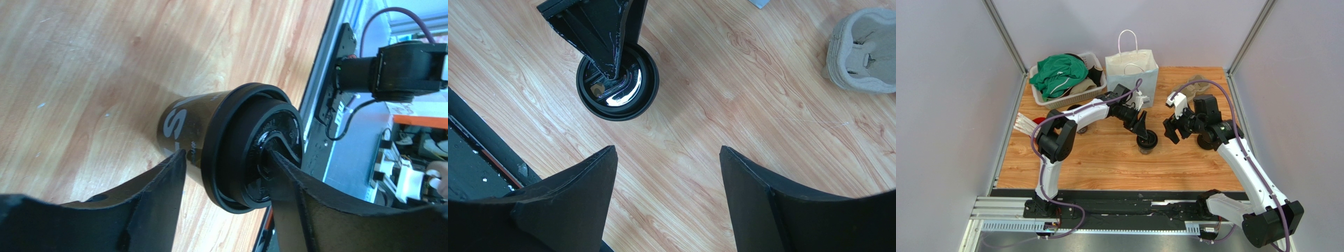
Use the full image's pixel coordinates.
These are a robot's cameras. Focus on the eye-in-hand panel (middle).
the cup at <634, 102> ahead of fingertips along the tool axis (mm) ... 84
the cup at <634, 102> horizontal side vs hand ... left
